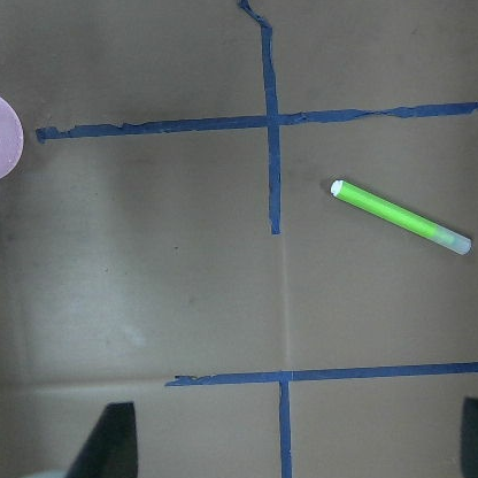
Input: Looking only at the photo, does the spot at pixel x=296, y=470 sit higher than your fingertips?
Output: no
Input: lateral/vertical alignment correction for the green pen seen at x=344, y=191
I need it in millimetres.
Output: right by 64 mm and up by 55 mm
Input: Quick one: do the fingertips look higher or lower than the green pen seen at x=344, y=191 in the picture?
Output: lower
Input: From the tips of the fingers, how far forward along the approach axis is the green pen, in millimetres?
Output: 309 mm
